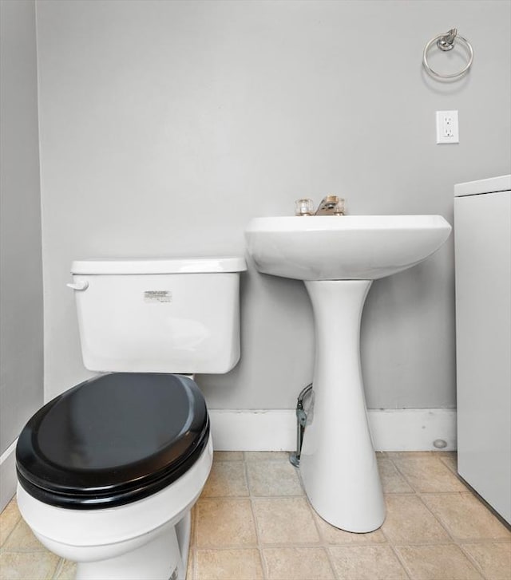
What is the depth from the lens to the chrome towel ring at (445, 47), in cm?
132.0
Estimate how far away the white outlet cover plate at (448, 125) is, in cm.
133.8
